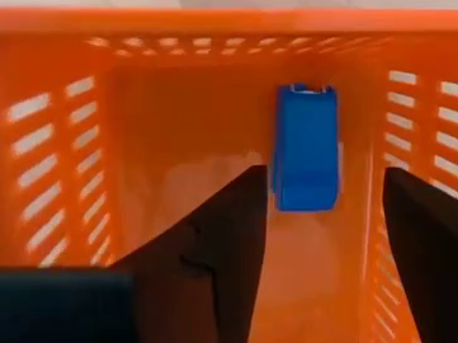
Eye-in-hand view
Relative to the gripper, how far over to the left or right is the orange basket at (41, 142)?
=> Left 65 millimetres
